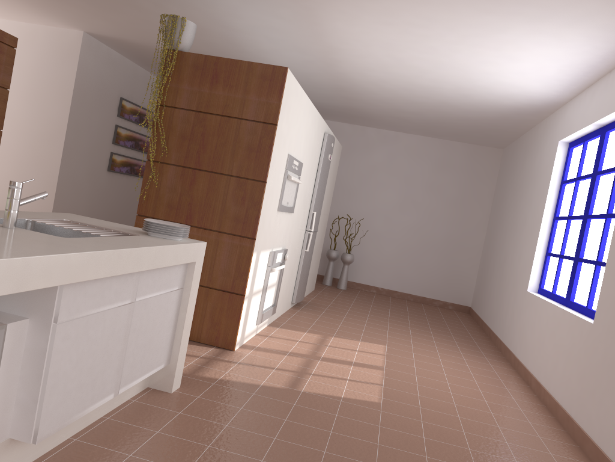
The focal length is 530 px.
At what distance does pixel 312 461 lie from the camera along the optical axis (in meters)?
2.32

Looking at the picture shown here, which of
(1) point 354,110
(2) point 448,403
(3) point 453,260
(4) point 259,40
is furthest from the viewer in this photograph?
(3) point 453,260

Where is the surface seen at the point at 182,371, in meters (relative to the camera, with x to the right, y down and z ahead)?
(-0.67, 0.75, 2.86)

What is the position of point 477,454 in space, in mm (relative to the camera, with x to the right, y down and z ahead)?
(879, 1151, 2749)

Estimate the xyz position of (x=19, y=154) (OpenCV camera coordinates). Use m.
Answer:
(-3.19, -0.84, 5.90)

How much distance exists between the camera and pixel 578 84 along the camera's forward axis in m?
4.37

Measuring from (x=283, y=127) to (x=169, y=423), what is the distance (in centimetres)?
222

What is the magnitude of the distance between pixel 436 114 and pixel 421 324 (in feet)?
8.30

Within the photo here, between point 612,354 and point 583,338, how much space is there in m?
0.46

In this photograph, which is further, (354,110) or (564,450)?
(354,110)

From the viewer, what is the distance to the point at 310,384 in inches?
131

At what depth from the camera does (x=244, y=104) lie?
12.1ft

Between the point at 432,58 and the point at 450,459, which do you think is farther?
the point at 432,58

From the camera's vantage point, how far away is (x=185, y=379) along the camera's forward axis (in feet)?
9.84

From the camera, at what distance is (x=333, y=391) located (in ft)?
10.8

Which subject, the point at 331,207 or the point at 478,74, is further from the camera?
the point at 331,207

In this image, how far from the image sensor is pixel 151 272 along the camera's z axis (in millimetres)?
2340

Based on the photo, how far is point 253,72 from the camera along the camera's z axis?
368 centimetres

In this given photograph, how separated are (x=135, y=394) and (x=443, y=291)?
6156mm

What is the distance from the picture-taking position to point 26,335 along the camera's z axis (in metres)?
1.74

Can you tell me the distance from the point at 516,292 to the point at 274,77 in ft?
11.2

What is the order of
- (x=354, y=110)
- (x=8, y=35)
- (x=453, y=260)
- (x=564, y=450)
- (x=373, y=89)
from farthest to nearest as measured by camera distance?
(x=453, y=260) > (x=354, y=110) > (x=373, y=89) > (x=8, y=35) > (x=564, y=450)

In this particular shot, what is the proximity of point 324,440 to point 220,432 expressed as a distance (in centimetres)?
51
